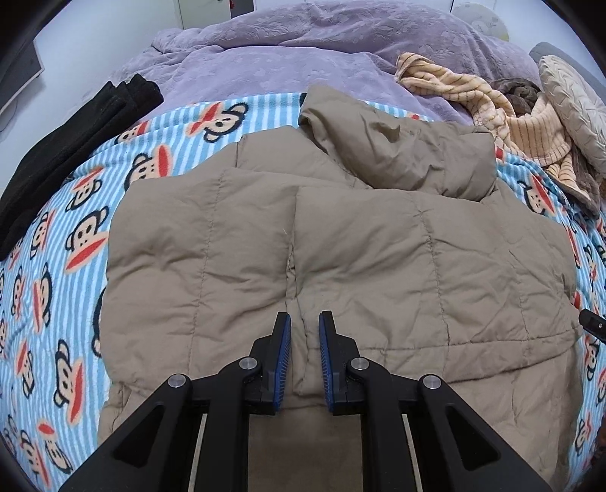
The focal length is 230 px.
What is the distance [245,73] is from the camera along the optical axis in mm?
326

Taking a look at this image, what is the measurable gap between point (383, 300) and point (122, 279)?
0.183 m

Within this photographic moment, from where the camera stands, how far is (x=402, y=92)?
33.4cm

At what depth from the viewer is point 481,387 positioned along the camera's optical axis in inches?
4.45

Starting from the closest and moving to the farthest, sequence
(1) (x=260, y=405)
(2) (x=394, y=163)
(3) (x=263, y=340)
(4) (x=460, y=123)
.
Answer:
1. (1) (x=260, y=405)
2. (3) (x=263, y=340)
3. (2) (x=394, y=163)
4. (4) (x=460, y=123)

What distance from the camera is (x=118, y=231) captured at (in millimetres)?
139

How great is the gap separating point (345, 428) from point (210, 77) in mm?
546

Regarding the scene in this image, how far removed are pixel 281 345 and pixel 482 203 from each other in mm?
242

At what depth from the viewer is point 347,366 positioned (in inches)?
2.90

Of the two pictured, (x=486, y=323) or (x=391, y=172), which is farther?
(x=391, y=172)

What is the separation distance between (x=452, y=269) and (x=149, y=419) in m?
0.175

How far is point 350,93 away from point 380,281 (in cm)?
33.5

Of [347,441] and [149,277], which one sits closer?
[347,441]

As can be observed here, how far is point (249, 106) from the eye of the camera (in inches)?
10.03

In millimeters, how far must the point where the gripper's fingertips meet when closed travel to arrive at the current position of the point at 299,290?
17

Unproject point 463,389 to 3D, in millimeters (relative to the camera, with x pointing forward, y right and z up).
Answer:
(113, 108, -89)

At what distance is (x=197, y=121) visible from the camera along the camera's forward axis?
250mm

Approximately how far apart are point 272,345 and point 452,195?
0.687 ft

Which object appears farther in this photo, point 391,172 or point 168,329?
point 391,172

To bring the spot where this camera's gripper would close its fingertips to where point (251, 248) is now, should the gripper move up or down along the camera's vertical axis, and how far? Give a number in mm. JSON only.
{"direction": "up", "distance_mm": 41}

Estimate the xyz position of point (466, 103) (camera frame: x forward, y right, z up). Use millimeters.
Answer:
(320, 339, 325)

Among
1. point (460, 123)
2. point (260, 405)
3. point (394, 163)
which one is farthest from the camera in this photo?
point (460, 123)

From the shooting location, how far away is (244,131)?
240 millimetres

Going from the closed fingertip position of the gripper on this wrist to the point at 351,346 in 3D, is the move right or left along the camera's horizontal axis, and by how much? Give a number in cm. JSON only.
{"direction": "right", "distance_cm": 1.9}

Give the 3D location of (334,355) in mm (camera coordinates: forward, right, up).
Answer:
(81, 11, -36)

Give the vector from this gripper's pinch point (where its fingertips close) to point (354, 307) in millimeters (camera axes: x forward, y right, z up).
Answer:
(1, 29, 7)

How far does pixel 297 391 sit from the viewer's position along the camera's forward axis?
0.114 m
